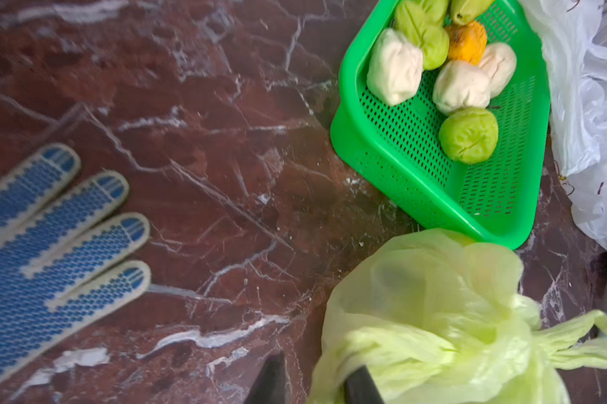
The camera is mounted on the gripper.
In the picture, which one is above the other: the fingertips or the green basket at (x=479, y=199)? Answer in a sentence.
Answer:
The green basket at (x=479, y=199) appears above the fingertips in the picture.
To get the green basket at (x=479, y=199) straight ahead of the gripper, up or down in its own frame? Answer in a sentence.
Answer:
To aim directly at the green basket at (x=479, y=199), the end effector must shift, in its own frame, down.
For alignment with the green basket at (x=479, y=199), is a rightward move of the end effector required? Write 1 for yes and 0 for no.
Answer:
1
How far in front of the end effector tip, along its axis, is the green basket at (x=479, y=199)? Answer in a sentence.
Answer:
Ignoring sideways offset, the green basket at (x=479, y=199) is ahead of the fingertips along the tool axis by 0.271 m.
